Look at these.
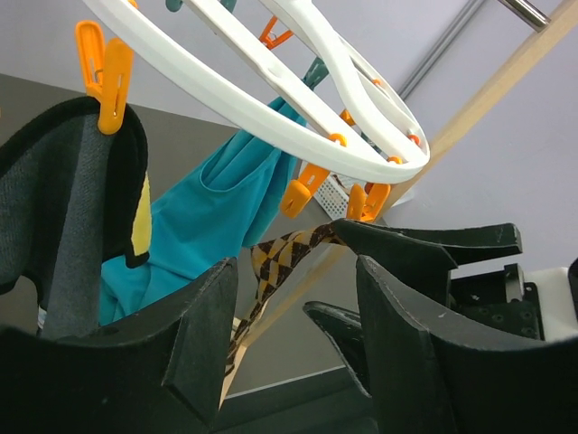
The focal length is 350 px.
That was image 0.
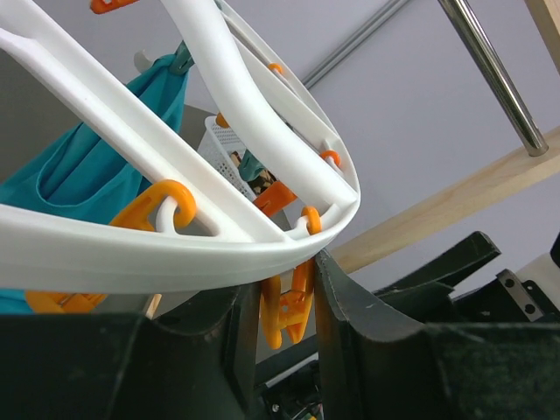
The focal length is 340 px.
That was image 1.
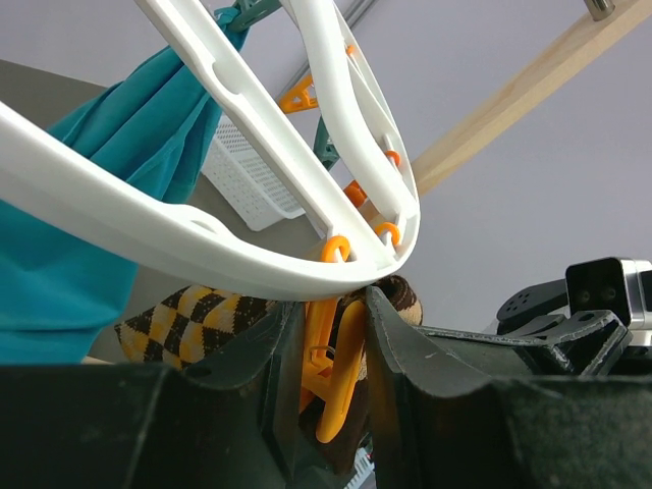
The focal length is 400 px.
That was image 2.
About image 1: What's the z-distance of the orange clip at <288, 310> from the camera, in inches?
5.3
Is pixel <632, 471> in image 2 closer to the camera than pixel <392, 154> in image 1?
yes
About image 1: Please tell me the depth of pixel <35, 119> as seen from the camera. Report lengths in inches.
23.5
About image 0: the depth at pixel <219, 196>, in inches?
20.9
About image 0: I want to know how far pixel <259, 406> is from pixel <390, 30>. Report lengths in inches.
38.4
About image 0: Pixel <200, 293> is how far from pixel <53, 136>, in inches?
5.4
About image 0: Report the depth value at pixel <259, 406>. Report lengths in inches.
21.3
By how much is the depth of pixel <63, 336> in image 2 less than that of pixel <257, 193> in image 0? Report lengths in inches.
5.6
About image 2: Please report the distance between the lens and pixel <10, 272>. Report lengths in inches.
14.4
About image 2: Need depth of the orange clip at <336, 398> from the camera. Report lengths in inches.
5.4
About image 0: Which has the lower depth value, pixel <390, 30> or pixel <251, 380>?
pixel <251, 380>
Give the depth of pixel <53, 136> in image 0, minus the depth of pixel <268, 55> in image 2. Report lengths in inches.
-31.1
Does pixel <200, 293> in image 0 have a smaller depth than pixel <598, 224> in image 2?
yes
